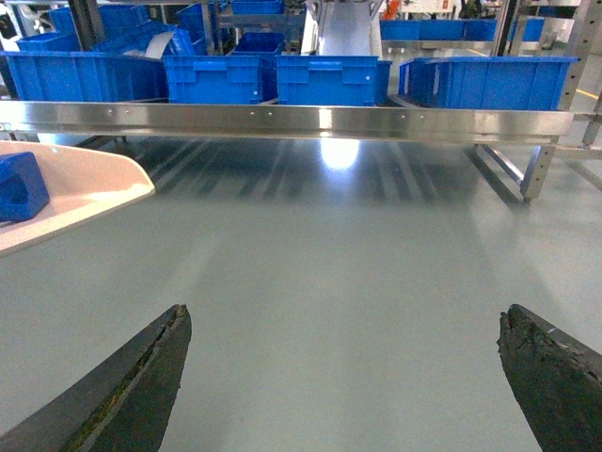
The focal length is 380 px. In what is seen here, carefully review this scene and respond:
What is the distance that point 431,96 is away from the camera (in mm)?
1391

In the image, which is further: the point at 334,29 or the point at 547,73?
the point at 334,29

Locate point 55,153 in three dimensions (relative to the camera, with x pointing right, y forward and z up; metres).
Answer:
(-0.205, 0.306, 0.066)

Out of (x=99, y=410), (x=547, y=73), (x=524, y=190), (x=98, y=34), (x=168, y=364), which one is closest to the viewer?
(x=99, y=410)

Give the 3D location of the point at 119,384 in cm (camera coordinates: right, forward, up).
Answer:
(-3.5, 7.1, -2.8)

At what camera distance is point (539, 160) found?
51.58 inches

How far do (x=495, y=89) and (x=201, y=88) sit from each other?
0.92 m

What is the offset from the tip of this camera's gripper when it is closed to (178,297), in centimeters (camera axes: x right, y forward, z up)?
(-33.6, 85.6, -13.7)

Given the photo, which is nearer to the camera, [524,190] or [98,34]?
[524,190]

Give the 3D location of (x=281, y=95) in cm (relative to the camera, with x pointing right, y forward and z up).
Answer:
(-8.1, 120.7, 44.4)

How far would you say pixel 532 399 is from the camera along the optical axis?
3.36 inches

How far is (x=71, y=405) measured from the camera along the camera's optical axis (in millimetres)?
67

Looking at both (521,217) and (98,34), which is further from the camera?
(98,34)

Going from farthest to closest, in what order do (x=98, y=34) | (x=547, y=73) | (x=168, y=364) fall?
(x=98, y=34)
(x=547, y=73)
(x=168, y=364)

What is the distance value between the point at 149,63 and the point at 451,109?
3.626ft

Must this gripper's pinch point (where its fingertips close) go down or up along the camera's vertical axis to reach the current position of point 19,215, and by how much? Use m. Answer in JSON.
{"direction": "up", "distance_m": 0.037}

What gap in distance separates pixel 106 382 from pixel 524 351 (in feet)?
0.29

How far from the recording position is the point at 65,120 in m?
1.24

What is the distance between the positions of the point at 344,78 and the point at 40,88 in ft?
3.23

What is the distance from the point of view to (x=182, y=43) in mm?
1847

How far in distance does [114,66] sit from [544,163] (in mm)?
1490

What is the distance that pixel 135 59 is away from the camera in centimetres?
133.3

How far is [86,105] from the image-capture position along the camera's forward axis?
3.986 ft

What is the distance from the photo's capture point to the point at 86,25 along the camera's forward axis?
1.77 metres

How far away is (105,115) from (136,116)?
106mm

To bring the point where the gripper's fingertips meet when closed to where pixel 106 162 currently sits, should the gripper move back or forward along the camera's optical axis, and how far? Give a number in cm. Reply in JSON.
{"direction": "forward", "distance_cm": 21.7}

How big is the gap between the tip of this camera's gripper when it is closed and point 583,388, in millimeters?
53
